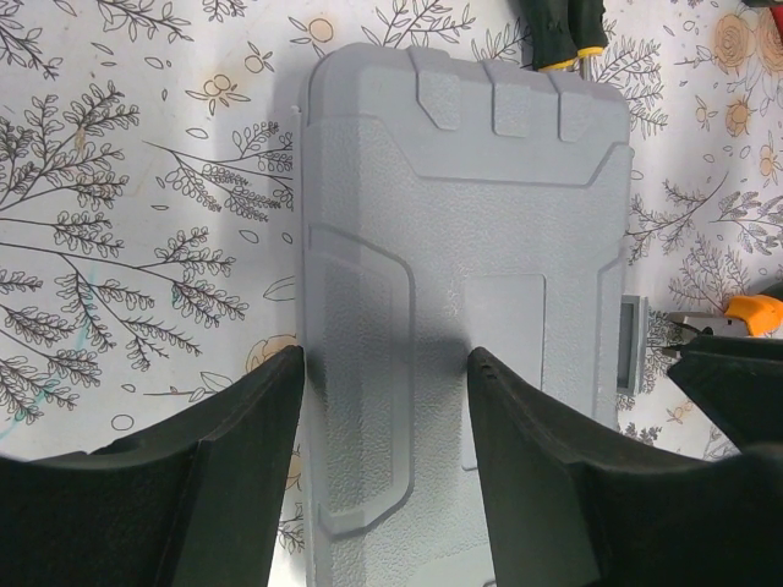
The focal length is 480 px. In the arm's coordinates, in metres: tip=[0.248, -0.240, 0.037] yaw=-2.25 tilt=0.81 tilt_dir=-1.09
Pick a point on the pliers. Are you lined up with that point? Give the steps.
Pliers: pixel (567, 27)
Going straight down, the gripper lands at: (382, 359)
Error right in the picture ~ 0.091 m
Error up in the picture ~ 0.122 m
Picture right, in the arm's axes = (cos(yaw), sin(yaw)) = (cos(-2.25), sin(-2.25)) = (-0.628, -0.778)
Picture up, in the arm's axes = (-sin(yaw), cos(yaw)) = (0.778, -0.628)
Move = error right * picture right + error up * picture up = 0.091 * (-0.628, -0.778) + 0.122 * (0.778, -0.628) = (0.038, -0.147) m
Target = tip + move = (0.248, -0.240) + (0.038, -0.147) = (0.286, -0.387) m
Distance to move = sqrt(0.038**2 + (-0.147)**2) = 0.152 m
Lined up (within 0.02 m)? 0.152 >= 0.02, so no
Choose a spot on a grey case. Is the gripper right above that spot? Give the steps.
Grey case: pixel (466, 184)
Going straight down, the gripper lands at: (382, 359)
Error right in the picture ~ 0.022 m
Error up in the picture ~ 0.054 m
Picture right, in the arm's axes = (cos(yaw), sin(yaw)) = (cos(-2.25), sin(-2.25)) = (-0.628, -0.778)
Picture up, in the arm's axes = (-sin(yaw), cos(yaw)) = (0.778, -0.628)
Move = error right * picture right + error up * picture up = 0.022 * (-0.628, -0.778) + 0.054 * (0.778, -0.628) = (0.028, -0.051) m
Target = tip + move = (0.248, -0.240) + (0.028, -0.051) = (0.276, -0.291) m
Distance to move = sqrt(0.028**2 + (-0.051)**2) = 0.058 m
Lined up (within 0.02 m)? 0.058 >= 0.02, so no
